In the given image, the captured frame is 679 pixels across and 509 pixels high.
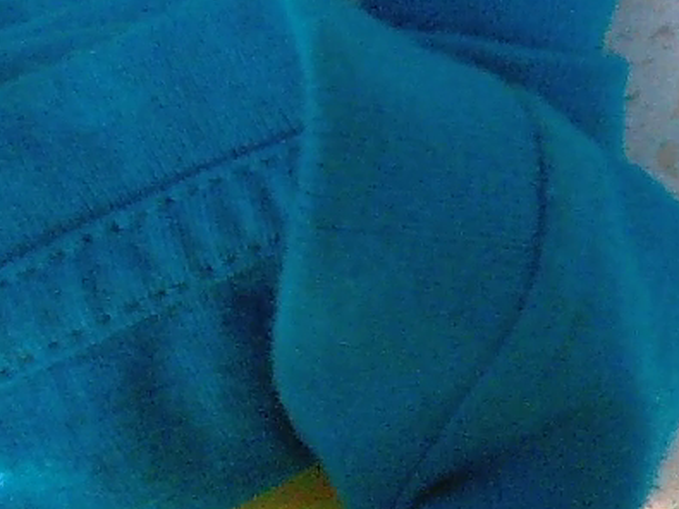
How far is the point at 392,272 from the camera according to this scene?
65 millimetres

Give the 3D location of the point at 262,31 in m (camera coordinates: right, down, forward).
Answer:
(-0.007, -0.022, 0.066)

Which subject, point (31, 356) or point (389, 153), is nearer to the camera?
point (389, 153)

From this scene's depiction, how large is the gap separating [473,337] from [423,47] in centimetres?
2.8

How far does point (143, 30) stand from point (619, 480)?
2.60 inches

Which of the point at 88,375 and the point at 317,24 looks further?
the point at 88,375

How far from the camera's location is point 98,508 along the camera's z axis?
9.3 cm

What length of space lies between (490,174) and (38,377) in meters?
0.060

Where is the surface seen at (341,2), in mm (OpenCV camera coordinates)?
(0, -24, 63)

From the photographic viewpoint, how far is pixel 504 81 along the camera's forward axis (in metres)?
0.064

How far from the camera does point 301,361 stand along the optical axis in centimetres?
7.0

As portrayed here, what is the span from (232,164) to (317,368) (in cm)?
2.3

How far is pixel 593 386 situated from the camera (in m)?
0.063

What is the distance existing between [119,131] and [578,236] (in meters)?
0.048

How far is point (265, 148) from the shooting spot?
0.069m

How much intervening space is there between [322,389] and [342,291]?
0.011 metres

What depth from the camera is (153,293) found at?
78 millimetres

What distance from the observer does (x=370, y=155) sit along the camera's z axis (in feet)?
0.207

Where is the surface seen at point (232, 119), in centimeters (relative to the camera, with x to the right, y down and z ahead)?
(-1.1, -1.4, 6.9)

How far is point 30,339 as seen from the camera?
8.3cm
